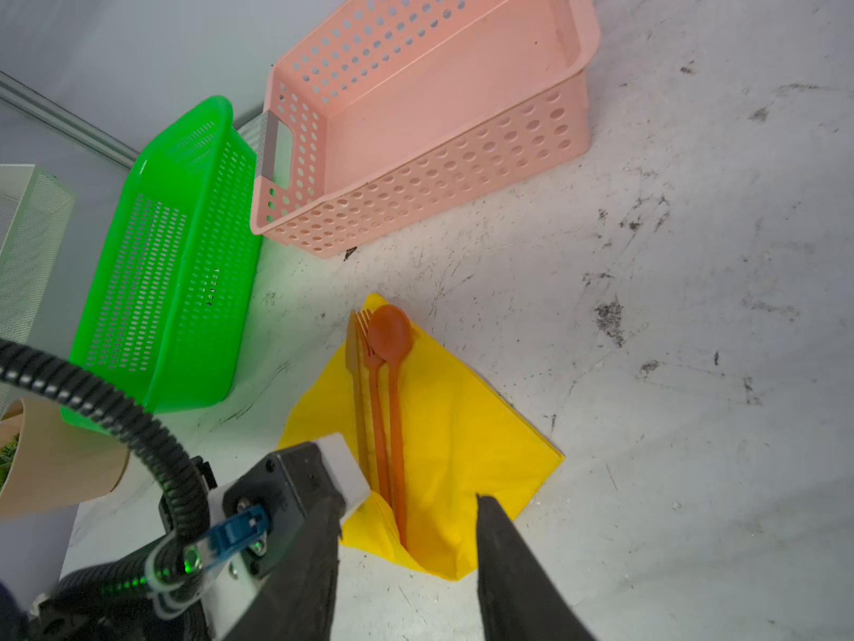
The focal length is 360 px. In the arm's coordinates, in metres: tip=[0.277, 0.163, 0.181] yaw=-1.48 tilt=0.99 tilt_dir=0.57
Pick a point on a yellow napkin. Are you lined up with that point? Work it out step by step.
Yellow napkin: pixel (473, 448)
Where the gripper would land if lowered vertically: (551, 483)
Offset right in the image ≈ -0.047 m
Offset up in the image ≈ 0.019 m
Image right, in the arm's axes = (cos(yaw), sin(yaw)) = (cos(-1.48), sin(-1.48)) = (0.091, -0.996)
Image up, in the arm's axes = (-sin(yaw), cos(yaw)) = (0.996, 0.091)
Move = offset right * image right + offset up * image up = -0.047 * (0.091, -0.996) + 0.019 * (0.996, 0.091) = (0.015, 0.049) m
New position = tip + move = (0.277, 0.163) + (0.015, 0.049) = (0.292, 0.212) m
Distance to move = sqrt(0.015^2 + 0.049^2) = 0.051 m
Lined up (within 0.02 m)? 0.051 >= 0.02, so no
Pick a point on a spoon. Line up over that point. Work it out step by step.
Spoon: pixel (392, 326)
Where the gripper would land if lowered vertically: (551, 483)
Offset right in the image ≈ -0.105 m
Offset up in the image ≈ 0.111 m
Image right, in the arm's axes = (cos(yaw), sin(yaw)) = (cos(-1.48), sin(-1.48)) = (0.091, -0.996)
Image up, in the arm's axes = (-sin(yaw), cos(yaw)) = (0.996, 0.091)
Move = offset right * image right + offset up * image up = -0.105 * (0.091, -0.996) + 0.111 * (0.996, 0.091) = (0.101, 0.115) m
New position = tip + move = (0.277, 0.163) + (0.101, 0.115) = (0.378, 0.278) m
Distance to move = sqrt(0.101^2 + 0.115^2) = 0.153 m
Lined up before the move (within 0.02 m)? 0.153 >= 0.02, so no
